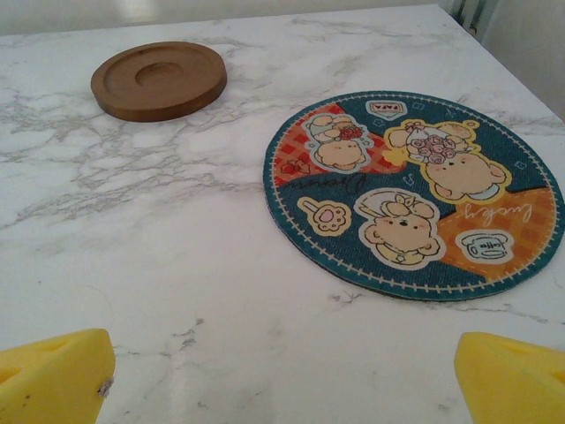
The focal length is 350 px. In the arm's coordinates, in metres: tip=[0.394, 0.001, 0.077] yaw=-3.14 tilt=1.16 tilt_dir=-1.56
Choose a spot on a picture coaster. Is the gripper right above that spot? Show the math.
Picture coaster: at (414, 189)
Going straight down, the gripper lands at: (288, 407)
Offset right in the picture ≈ 0.078 m
Offset up in the picture ≈ 0.118 m
Picture right, in the arm's axes = (cos(yaw), sin(yaw)) = (cos(-3.14), sin(-3.14)) = (-1.000, -0.002)
Picture up, in the arm's axes = (-sin(yaw), cos(yaw)) = (0.002, -1.000)
Move = offset right · picture right + offset up · picture up = 0.078 · (-1.000, -0.002) + 0.118 · (0.002, -1.000) = (-0.078, -0.118) m
New position = tip + move = (0.394, 0.001) + (-0.078, -0.118) = (0.316, -0.117) m
Distance to move = √((-0.078)² + (-0.118)²) = 0.141 m
Lined up (within 0.02 m)? 0.141 ≥ 0.02, so no
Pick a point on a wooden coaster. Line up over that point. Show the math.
Wooden coaster: at (160, 79)
Going straight down, the gripper lands at: (288, 407)
Offset right in the picture ≈ -0.107 m
Offset up in the picture ≈ 0.244 m
Picture right, in the arm's axes = (cos(yaw), sin(yaw)) = (cos(-3.14), sin(-3.14)) = (-1.000, -0.002)
Picture up, in the arm's axes = (-sin(yaw), cos(yaw)) = (0.002, -1.000)
Move = offset right · picture right + offset up · picture up = -0.107 · (-1.000, -0.002) + 0.244 · (0.002, -1.000) = (0.107, -0.244) m
New position = tip + move = (0.394, 0.001) + (0.107, -0.244) = (0.501, -0.243) m
Distance to move = √(0.107² + (-0.244)²) = 0.266 m
Lined up already (within 0.02 m)? 0.266 ≥ 0.02, so no
